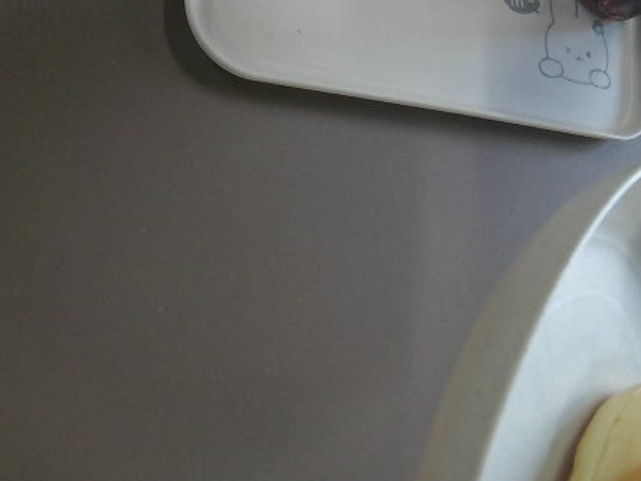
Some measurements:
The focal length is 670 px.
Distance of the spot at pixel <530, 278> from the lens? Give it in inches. Somewhere near 5.9in.
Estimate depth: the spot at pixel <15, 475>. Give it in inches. It's about 11.0in away.
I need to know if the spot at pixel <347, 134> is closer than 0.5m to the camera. yes
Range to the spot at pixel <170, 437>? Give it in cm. 30.4cm.
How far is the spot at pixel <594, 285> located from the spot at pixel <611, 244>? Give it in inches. My estimate is 0.6in.
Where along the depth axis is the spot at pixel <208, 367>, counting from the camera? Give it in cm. I'd estimate 31.3cm.
